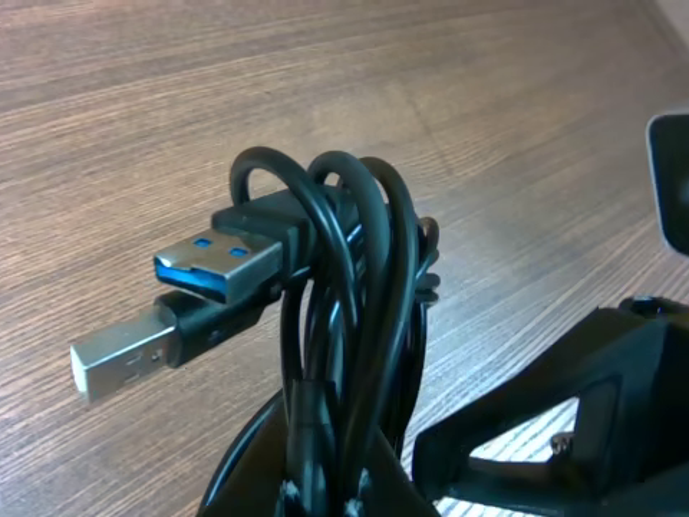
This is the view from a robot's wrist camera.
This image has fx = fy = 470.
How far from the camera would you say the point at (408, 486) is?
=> roughly 6.2 cm
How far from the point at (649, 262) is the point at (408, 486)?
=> roughly 46.8 cm
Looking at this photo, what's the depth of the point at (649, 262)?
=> roughly 44.0 cm
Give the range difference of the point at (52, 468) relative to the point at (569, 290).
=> roughly -17.7 cm
